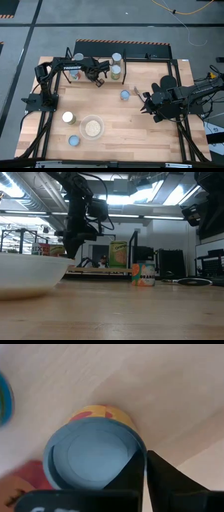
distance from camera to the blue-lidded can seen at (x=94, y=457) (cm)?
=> Roughly 12.0 cm
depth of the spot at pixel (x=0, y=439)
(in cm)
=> Roughly 17.8 cm
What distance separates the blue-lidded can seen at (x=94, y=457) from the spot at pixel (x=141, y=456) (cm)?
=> Roughly 4.0 cm
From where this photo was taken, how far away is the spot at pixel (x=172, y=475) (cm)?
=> Roughly 6.8 cm
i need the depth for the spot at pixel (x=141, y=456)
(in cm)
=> Roughly 9.4 cm
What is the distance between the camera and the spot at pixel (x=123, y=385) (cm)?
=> Roughly 12.4 cm
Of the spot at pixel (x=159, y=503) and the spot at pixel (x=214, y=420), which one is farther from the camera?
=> The spot at pixel (x=214, y=420)
